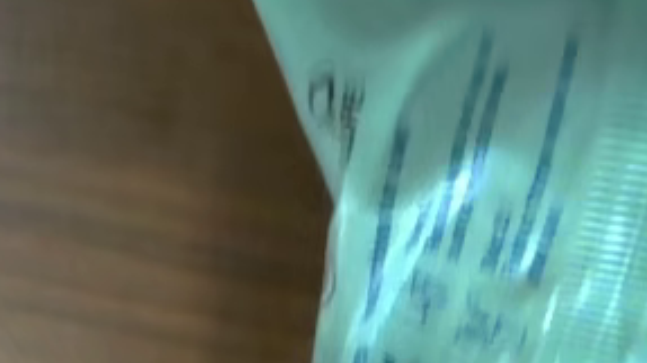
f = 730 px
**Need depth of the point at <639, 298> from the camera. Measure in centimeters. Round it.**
11

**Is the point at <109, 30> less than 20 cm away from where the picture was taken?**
yes

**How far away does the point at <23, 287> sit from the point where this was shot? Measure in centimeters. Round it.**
14

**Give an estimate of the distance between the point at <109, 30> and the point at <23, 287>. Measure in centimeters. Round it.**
6

